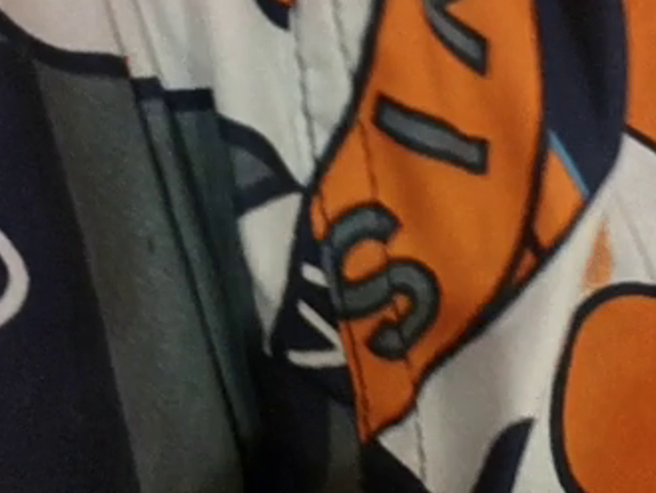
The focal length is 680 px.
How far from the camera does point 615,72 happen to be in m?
0.108

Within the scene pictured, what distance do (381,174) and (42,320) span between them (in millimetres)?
54

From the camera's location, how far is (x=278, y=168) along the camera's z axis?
3.95 inches

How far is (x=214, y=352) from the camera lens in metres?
0.099

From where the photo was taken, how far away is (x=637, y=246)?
0.106m

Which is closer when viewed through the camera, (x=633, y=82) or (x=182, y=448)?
(x=182, y=448)

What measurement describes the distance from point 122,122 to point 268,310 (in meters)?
0.037

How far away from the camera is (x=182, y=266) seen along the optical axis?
10.0 cm

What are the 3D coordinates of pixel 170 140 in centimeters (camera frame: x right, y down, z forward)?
(-2.5, -1.6, 10.3)

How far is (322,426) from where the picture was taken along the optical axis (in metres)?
0.094

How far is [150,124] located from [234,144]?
0.014m

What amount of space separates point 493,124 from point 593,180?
2.0cm

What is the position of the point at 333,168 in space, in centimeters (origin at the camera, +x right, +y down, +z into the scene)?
(0.1, -1.1, 10.0)

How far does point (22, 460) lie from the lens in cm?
8.6

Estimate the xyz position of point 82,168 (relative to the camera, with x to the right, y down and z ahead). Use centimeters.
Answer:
(-3.8, -1.2, 9.9)

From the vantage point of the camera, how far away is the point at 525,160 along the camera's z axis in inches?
4.01

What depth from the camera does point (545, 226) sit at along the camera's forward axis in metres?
0.101

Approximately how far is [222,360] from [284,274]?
1.6 cm

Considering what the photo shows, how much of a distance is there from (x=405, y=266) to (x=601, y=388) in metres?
0.037
